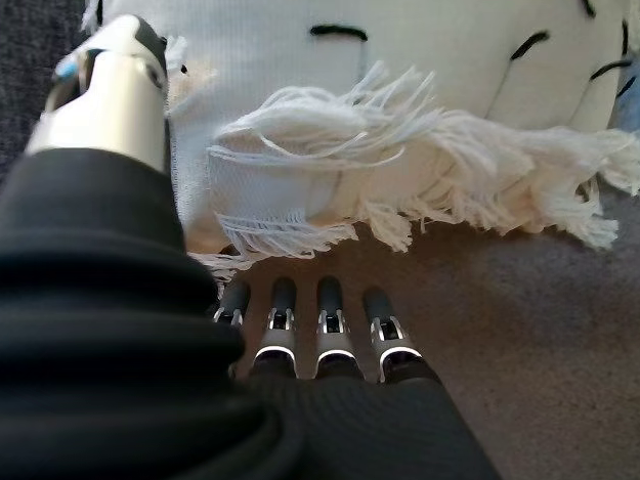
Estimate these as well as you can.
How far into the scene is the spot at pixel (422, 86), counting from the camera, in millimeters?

131 mm

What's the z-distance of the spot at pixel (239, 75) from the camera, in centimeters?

11.4 cm

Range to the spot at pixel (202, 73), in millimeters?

115 mm

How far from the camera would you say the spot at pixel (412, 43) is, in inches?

4.9 in

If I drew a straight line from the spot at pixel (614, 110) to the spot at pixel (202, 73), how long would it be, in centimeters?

23.3 cm

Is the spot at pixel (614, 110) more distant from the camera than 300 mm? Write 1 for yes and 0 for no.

0

